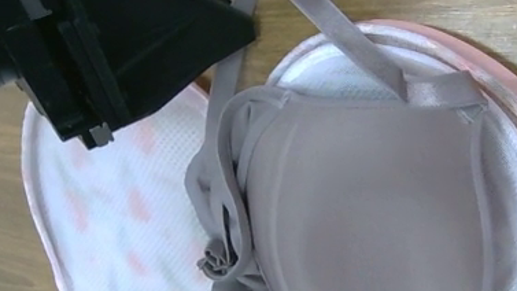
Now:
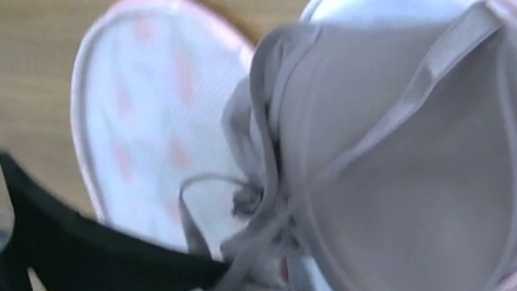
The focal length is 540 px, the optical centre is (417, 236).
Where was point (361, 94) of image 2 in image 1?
[331, 162]
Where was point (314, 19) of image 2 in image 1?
[282, 83]
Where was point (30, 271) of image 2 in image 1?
moved
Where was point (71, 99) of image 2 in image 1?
[23, 147]
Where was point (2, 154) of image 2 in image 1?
moved
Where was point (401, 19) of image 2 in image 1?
[370, 89]
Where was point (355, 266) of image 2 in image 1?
out of view
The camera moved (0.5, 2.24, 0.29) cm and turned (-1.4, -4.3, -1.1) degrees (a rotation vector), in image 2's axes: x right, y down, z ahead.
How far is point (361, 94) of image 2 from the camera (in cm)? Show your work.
Match in image 1: (331, 162)
Lens distortion: small
With the camera's turn undone = (331, 162) rotated by (1.4, 4.3, 1.1) degrees = (373, 148)
Disparity in y = 148 - 94 = 54 px
Pixels from centre = 148 - 236 = -88 px
Depth = (focal length · move down - pixels from centre · move ahead) / disparity = (540 · 2.24 - (-88) · 0.29) / 54 = (1209.6 - (-25.52)) / 54 = 1235.12 / 54 = 22.9 cm
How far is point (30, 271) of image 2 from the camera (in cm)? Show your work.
Match in image 1: it moved, so can't triangulate
Estimated depth ≈ 21.0 cm
